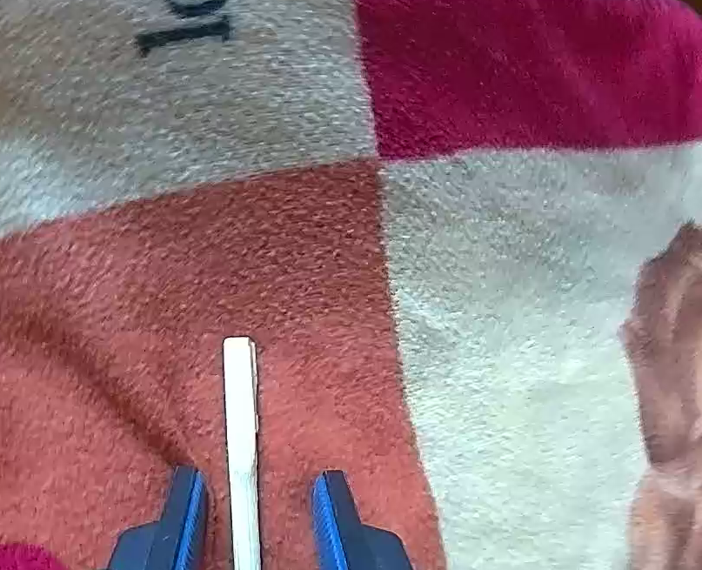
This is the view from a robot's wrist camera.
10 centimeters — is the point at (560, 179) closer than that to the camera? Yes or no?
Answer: no
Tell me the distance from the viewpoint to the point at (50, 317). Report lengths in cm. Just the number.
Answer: 11.5
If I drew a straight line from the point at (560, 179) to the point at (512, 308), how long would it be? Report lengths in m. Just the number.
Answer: 0.054
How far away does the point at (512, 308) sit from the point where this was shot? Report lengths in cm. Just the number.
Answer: 16.4
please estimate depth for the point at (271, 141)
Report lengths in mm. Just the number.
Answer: 140
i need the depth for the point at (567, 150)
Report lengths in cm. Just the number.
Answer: 18.3
